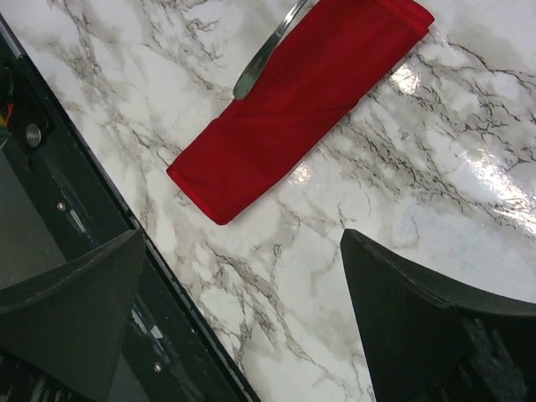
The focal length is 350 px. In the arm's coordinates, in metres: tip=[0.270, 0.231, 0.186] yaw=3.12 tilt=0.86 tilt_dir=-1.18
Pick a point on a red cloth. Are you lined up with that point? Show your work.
Red cloth: at (365, 24)
Where the gripper would land if it went straight down: (330, 194)
Gap right in the picture: about 0.029 m
Gap up in the picture: about 0.133 m
Picture right, in the arm's axes = (cos(yaw), sin(yaw)) = (cos(3.12), sin(3.12)) = (-1.000, 0.022)
Picture up, in the arm's axes = (-sin(yaw), cos(yaw)) = (-0.022, -1.000)
Move = gap right * picture right + gap up * picture up = 0.029 * (-1.000, 0.022) + 0.133 * (-0.022, -1.000) = (-0.032, -0.132) m
New position = tip + move = (0.270, 0.231) + (-0.032, -0.132) = (0.238, 0.099) m
Length of the move = sqrt((-0.032)^2 + (-0.132)^2) = 0.136 m
Lined up (within 0.02 m)? 0.136 >= 0.02, so no
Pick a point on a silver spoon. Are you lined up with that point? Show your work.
Silver spoon: at (251, 72)
Where the gripper would land if it went straight down: (330, 194)
Gap right in the picture: about -0.066 m
Gap up in the picture: about 0.107 m
Picture right, in the arm's axes = (cos(yaw), sin(yaw)) = (cos(3.12), sin(3.12)) = (-1.000, 0.022)
Picture up, in the arm's axes = (-sin(yaw), cos(yaw)) = (-0.022, -1.000)
Move = gap right * picture right + gap up * picture up = -0.066 * (-1.000, 0.022) + 0.107 * (-0.022, -1.000) = (0.064, -0.108) m
New position = tip + move = (0.270, 0.231) + (0.064, -0.108) = (0.334, 0.123) m
Length of the move = sqrt(0.064^2 + (-0.108)^2) = 0.126 m
Lined up (within 0.02 m)? 0.126 >= 0.02, so no
